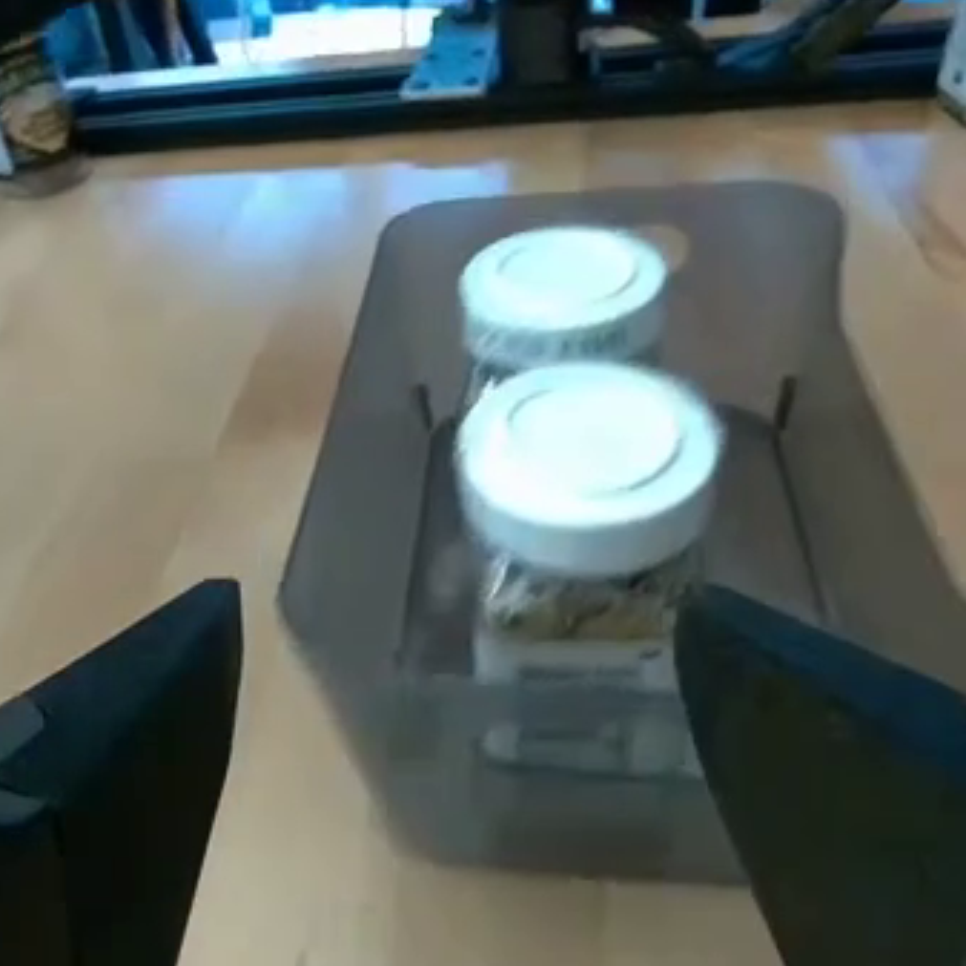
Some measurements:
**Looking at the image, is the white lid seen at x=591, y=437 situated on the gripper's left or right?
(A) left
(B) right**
(B)

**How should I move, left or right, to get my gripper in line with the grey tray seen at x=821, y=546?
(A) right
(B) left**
(A)

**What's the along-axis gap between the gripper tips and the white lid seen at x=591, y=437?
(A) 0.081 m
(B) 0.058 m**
(B)

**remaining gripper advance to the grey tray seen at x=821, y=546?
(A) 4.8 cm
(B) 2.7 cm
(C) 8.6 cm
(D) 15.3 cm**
(D)

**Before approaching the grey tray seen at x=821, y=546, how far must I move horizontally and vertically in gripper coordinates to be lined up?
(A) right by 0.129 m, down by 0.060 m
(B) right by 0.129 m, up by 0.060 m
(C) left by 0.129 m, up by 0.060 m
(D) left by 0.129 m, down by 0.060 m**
(A)

